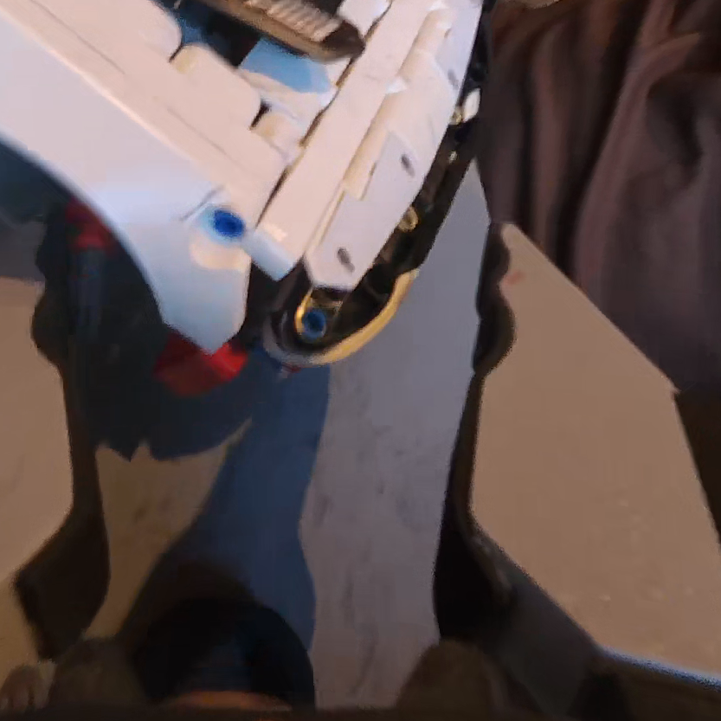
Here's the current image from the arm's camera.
Depth to point (563, 157), please. Answer in m. Number only. 0.374
Depth to point (653, 619), please. Answer in m. Number only. 0.070
Depth to point (367, 40), please. Answer in m. Number only. 0.127
Depth to point (276, 86), please. Answer in m. Number only. 0.109
Depth to point (114, 542), please. Answer in m. Number only. 0.147
Depth to point (453, 330), please. Answer in m. Number only. 0.241
